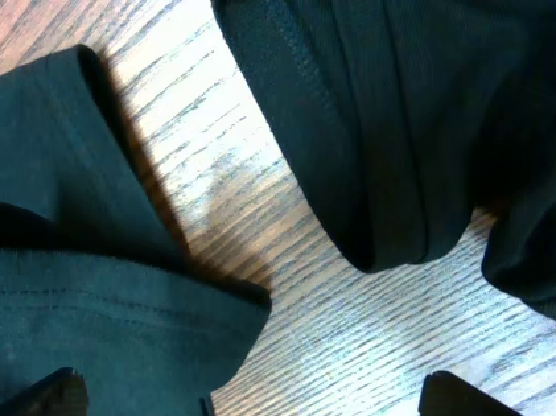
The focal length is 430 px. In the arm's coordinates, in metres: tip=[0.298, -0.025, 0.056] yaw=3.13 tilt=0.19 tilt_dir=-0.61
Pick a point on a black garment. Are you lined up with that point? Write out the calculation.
Black garment: pixel (451, 106)
Going straight down, the gripper lands at: (281, 275)
Gap right in the picture ≈ 0.048 m
Gap up in the picture ≈ 0.061 m
Picture right, in the arm's axes = (cos(yaw), sin(yaw)) = (cos(3.13), sin(3.13)) = (-1.000, 0.012)
Picture up, in the arm's axes = (-sin(yaw), cos(yaw)) = (-0.012, -1.000)
Move = gap right · picture right + gap up · picture up = 0.048 · (-1.000, 0.012) + 0.061 · (-0.012, -1.000) = (-0.049, -0.060) m
Goal = tip + move = (0.298, -0.025) + (-0.049, -0.060) = (0.249, -0.085) m
Distance to move = √((-0.049)² + (-0.060)²) = 0.077 m
Lined up (within 0.02 m)? 0.077 ≥ 0.02, so no
